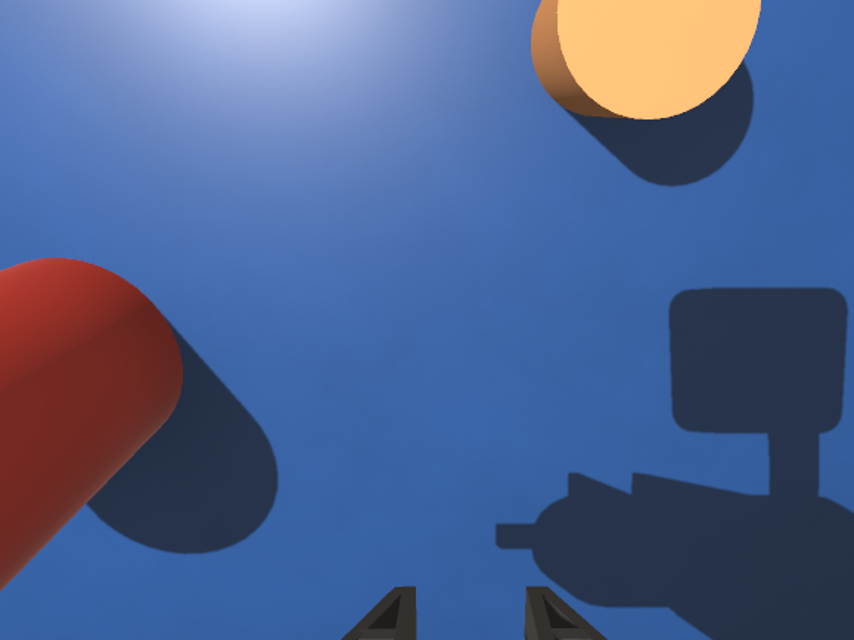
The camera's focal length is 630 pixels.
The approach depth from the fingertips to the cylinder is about 0.05 m.
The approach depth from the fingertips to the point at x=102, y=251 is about 0.13 m.
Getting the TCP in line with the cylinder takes 0.04 m right and 0.10 m up.
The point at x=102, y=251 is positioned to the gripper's left.
